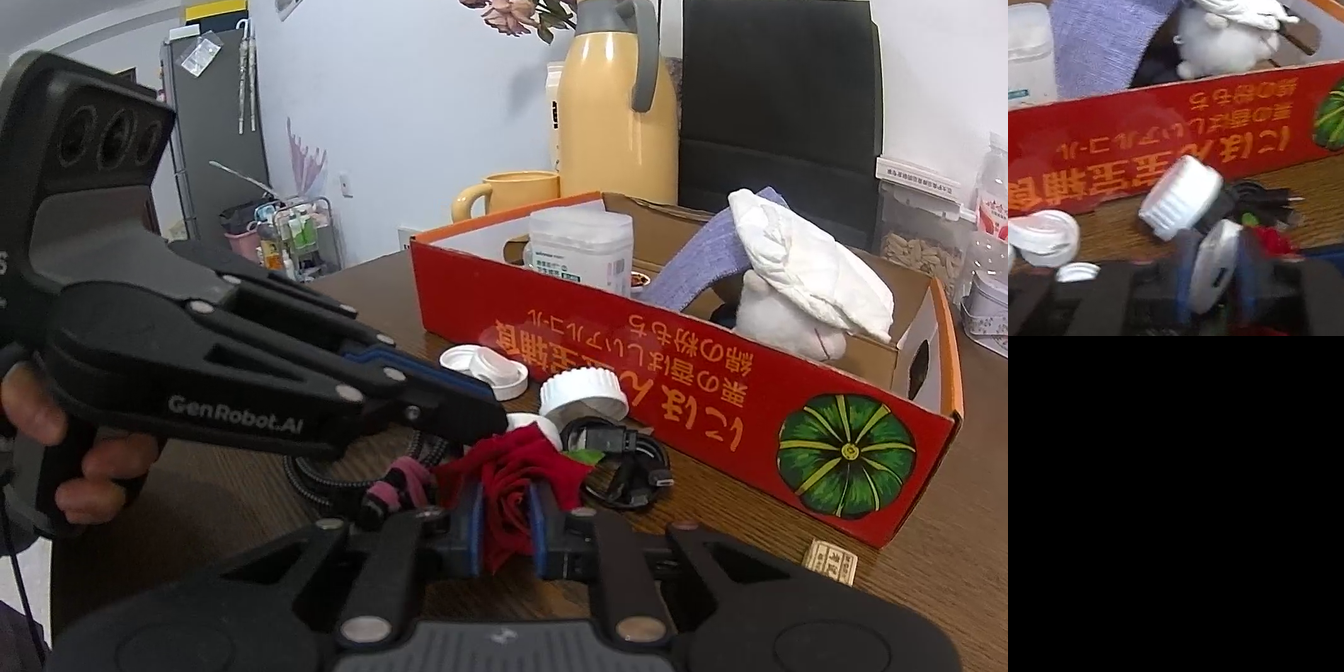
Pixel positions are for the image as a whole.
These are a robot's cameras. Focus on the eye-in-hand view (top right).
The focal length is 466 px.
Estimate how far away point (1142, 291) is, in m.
0.097
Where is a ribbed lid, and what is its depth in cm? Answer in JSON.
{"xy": [1180, 199], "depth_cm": 19.7}
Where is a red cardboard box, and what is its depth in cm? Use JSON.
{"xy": [1097, 159], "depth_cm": 21.0}
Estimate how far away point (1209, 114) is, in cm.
22.4
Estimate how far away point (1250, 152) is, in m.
0.253
